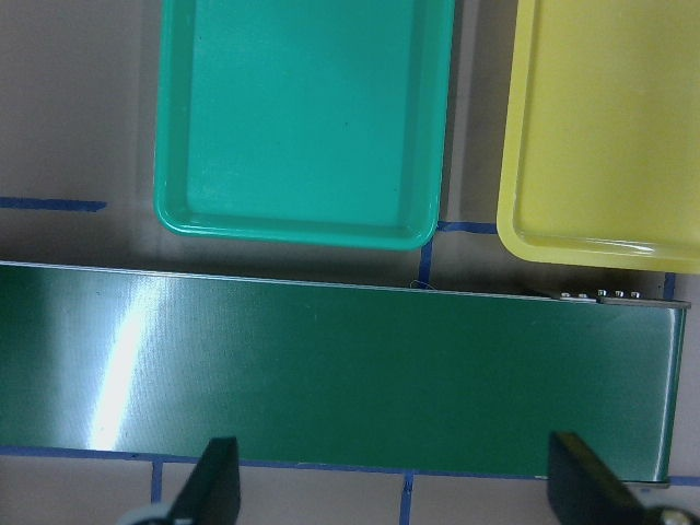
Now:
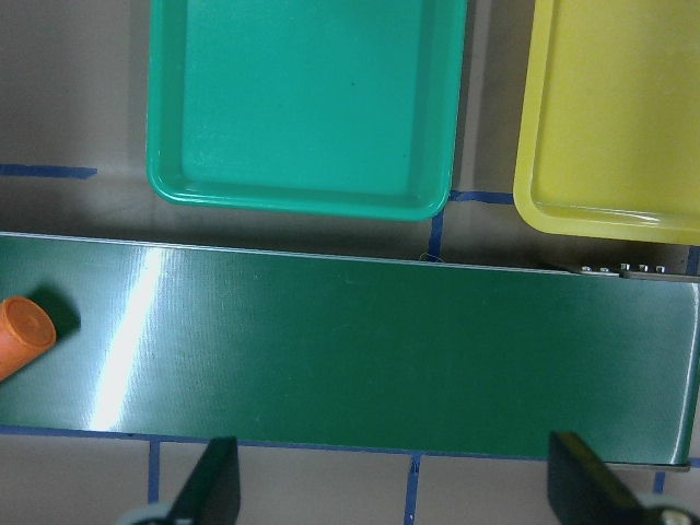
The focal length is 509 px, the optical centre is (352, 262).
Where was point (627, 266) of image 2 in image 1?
[603, 292]
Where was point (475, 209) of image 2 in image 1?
[461, 239]
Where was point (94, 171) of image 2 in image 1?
[104, 204]
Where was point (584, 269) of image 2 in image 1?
[564, 295]
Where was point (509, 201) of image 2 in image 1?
[493, 231]
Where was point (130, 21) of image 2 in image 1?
[140, 66]
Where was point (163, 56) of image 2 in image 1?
[171, 99]
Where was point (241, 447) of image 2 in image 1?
[241, 464]
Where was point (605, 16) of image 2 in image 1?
[579, 60]
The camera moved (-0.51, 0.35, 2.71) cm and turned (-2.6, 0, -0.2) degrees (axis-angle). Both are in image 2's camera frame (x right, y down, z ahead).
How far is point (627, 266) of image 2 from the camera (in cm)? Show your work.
Same point in image 1: (603, 292)
Lens distortion: small
Corrected for the turn = (603, 292) rotated by (2.6, 0, 0.2) degrees = (603, 270)
Parallax in x = 603 − 627 = -24 px
Pixels from centre = 603 − 352 = 251 px
Depth = (focal length × move right − pixels from centre × move ahead) / parallax = (509 × (-0.51) − 251 × 2.71) / (-24) = (-259.59 − 680.21) / (-24) = -939.8 / (-24) = 39.2 cm
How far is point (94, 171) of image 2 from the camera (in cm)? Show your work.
Same point in image 1: (104, 204)
Lens distortion: small
Corrected for the turn = (104, 204) rotated by (2.6, 0, 0.2) degrees = (103, 180)
Parallax in x = 103 − 94 = 9 px, too small to triangulate
Depth ≈ 44.3 cm
